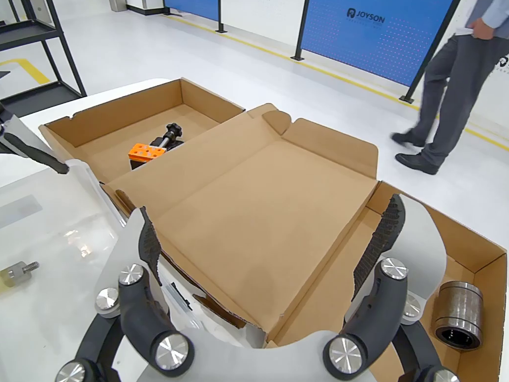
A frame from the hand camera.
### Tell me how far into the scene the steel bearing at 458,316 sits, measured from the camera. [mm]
271

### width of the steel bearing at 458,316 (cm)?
5.7

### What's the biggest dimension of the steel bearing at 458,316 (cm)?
8.4

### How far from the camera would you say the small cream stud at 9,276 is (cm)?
29.9

